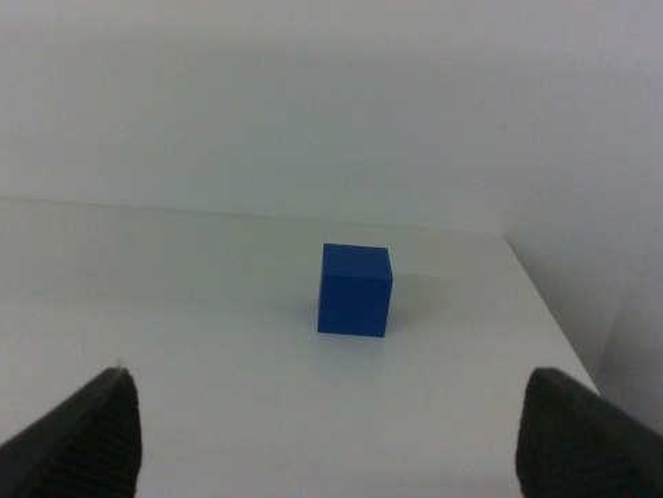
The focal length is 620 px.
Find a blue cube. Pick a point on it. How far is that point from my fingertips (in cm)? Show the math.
Where the fingertips would meet: at (331, 414), depth ≈ 11.9 cm
Blue cube: at (357, 270), depth ≈ 44.2 cm
Forward = object depth - fingertip depth = 44.2 - 11.9 = 32.3 cm
Right of the fingertips ≈ 3.6 cm
Down from the fingertips ≈ -1.5 cm
Total distance = √(forward² + right² + down²) = √(32.3² + 3.6² + (-1.5)²) = 32.5 cm
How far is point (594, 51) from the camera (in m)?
0.58
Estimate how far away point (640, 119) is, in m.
0.60
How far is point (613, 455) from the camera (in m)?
0.09
